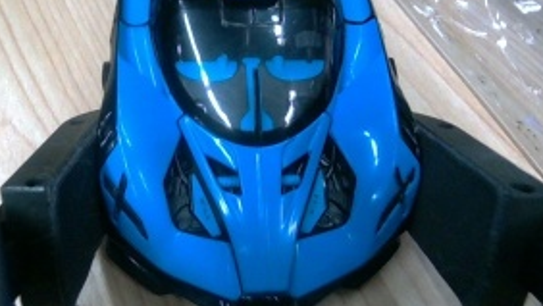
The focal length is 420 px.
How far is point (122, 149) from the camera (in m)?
0.08
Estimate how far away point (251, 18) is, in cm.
8.0
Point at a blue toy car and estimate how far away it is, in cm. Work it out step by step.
Pixel: (258, 147)
Endpoints: (103, 104), (405, 104)
Size in pixels = 405 - 103 = 302 px
True size ~ 5.8 cm
Depth = focal length * true size / size in pixels = 420 * 5.8 / 302 = 8.1 cm
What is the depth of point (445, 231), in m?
0.07
